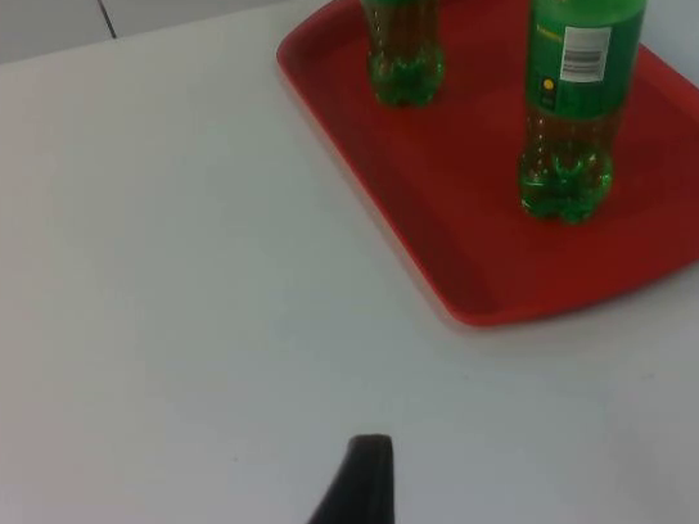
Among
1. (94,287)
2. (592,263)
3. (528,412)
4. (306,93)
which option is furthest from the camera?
(306,93)

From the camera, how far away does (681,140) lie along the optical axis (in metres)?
0.567

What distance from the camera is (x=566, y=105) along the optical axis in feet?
1.491

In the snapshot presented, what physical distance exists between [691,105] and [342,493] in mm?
571

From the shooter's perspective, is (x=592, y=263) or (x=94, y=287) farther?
(x=94, y=287)

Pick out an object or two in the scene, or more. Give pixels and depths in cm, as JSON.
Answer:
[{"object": "tray", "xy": [473, 271], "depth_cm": 51.0}]

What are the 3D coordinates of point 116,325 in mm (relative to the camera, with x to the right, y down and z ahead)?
(-151, 41, 519)

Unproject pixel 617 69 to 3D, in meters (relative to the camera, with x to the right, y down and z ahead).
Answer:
(0.147, -0.105, 0.431)

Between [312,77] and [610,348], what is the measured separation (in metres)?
0.341

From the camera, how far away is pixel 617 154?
1.856 feet

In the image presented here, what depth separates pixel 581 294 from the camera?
475 mm

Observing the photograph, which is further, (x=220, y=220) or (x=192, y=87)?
(x=192, y=87)

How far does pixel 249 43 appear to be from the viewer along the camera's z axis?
0.716 metres

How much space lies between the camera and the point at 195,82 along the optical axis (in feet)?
2.248

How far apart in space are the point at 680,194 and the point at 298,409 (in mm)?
296

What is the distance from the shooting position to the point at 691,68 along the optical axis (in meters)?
0.624

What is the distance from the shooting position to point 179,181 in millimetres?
604

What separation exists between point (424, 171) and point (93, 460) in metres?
0.295
